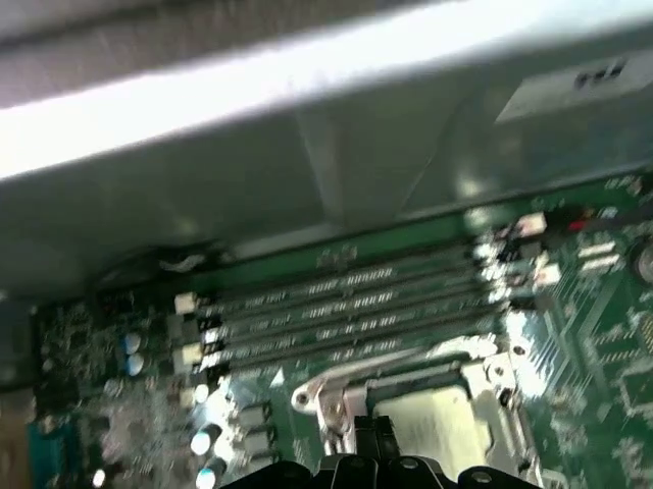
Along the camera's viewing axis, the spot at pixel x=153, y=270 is 0.16 m out.
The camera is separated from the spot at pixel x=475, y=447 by 0.16 m.
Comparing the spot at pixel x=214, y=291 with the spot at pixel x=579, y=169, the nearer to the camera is the spot at pixel x=579, y=169.
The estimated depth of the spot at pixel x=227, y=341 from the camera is 0.18 m.
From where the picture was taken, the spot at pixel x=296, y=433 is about 0.17 m away.
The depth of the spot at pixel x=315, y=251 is 0.18 m.
